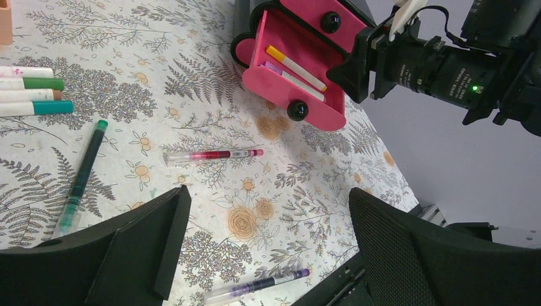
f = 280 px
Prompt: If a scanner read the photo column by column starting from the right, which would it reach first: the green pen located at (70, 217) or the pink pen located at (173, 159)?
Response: the pink pen

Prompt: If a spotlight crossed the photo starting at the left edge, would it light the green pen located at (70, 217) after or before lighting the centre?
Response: before

